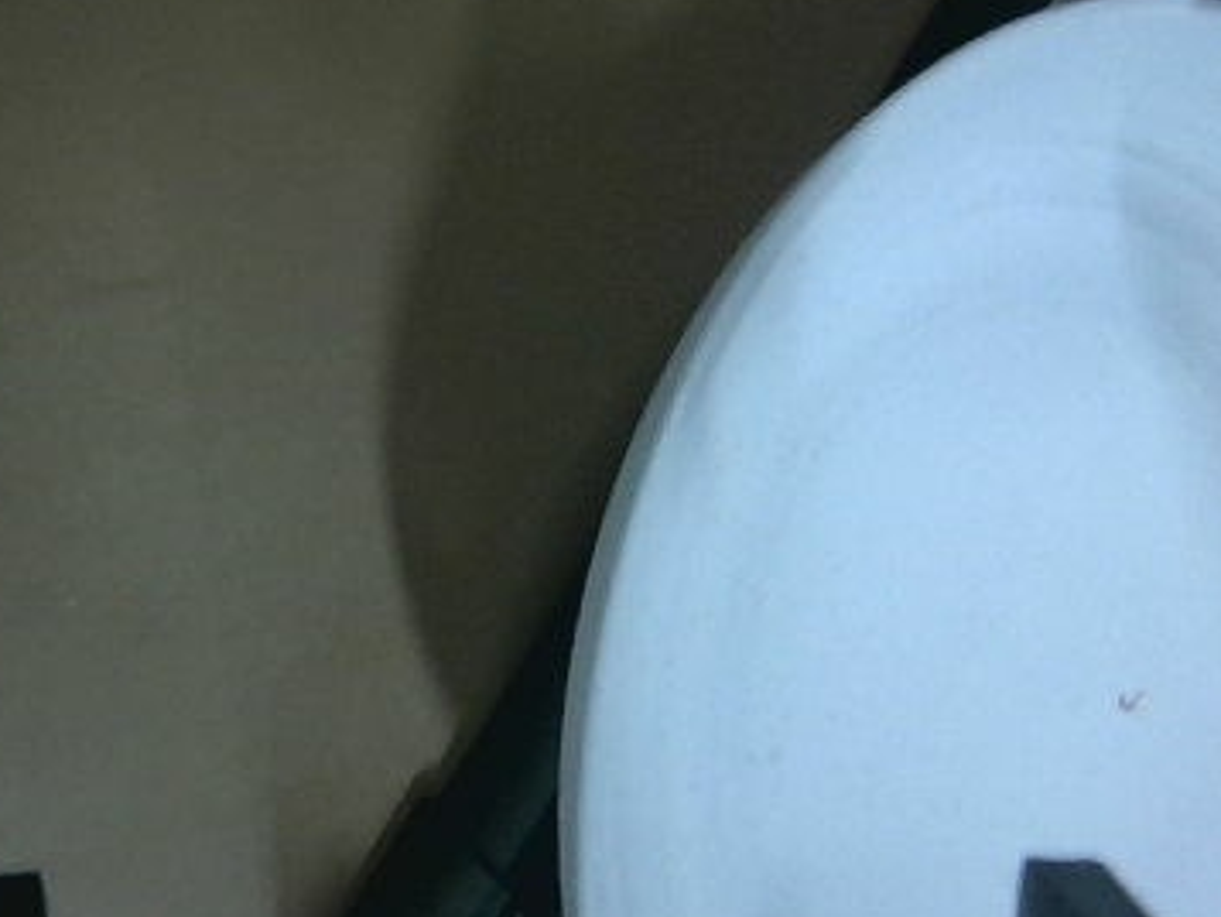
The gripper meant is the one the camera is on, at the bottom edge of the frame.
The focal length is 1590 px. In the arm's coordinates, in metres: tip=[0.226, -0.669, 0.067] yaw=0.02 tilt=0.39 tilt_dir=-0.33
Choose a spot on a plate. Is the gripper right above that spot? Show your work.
Plate: pixel (1075, 607)
Spot straight below the gripper: (298, 624)
Error right in the image ≈ 0.115 m
Error up in the image ≈ -0.005 m
Image right, in the arm's axes = (cos(yaw), sin(yaw)) = (cos(0.02), sin(0.02)) = (1.000, 0.020)
Image up, in the arm's axes = (-sin(yaw), cos(yaw)) = (-0.020, 1.000)
Move = error right × image right + error up × image up = 0.115 × (1.000, 0.020) + (-0.005) × (-0.020, 1.000) = (0.115, -0.003) m
Target = tip + move = (0.226, -0.669) + (0.115, -0.003) = (0.341, -0.672) m
Distance to move = √(0.115² + (-0.003)²) = 0.115 m
Lined up (within 0.02 m)? 0.115 ≥ 0.02, so no
